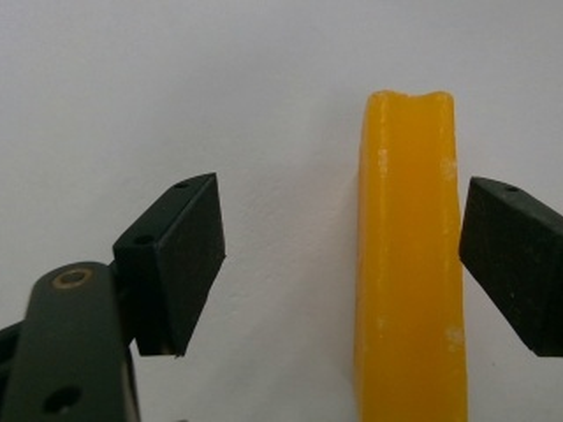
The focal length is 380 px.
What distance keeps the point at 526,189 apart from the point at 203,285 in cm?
16.6

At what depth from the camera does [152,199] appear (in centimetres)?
20.0

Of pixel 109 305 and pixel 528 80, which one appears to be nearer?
pixel 109 305

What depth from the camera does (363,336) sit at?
0.12 meters

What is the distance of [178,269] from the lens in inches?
3.22

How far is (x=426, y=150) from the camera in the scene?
0.12 m

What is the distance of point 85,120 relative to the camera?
21.7cm

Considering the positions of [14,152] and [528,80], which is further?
[14,152]

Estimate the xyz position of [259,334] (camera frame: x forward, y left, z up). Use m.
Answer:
(0.175, 0.010, -0.056)

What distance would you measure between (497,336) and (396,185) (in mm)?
97

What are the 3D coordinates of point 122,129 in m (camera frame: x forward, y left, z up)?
(0.213, 0.085, 0.044)

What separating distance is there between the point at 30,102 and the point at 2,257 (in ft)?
0.28

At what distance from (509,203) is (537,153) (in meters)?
0.13

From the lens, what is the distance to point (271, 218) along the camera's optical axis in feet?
0.62

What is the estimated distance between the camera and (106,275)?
0.252ft

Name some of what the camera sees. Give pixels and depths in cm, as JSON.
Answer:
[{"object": "yellow rectangular foam block", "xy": [410, 264], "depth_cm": 11.3}]

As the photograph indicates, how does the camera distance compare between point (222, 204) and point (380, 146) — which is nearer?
point (380, 146)

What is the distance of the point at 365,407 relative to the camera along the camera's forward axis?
0.11m
